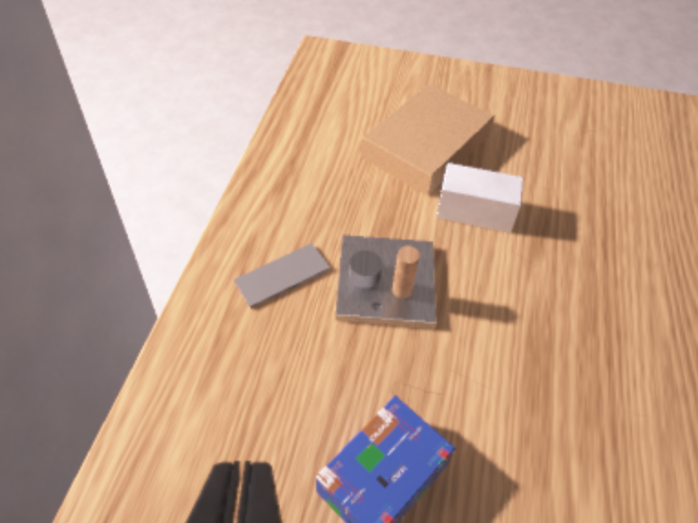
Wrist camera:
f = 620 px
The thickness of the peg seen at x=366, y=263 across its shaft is 0.024 meters.
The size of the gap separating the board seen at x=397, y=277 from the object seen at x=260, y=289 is 0.008 meters.
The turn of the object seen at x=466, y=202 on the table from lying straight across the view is 14°.
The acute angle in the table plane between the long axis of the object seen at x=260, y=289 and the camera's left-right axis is 33°.
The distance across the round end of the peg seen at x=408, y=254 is 0.015 meters.
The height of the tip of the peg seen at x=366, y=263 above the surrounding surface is 0.015 meters.
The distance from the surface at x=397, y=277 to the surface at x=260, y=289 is 0.104 meters.
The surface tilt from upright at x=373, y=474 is 90°.
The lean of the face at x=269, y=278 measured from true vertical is 90°.
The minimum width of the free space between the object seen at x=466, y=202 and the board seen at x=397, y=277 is 0.032 meters.
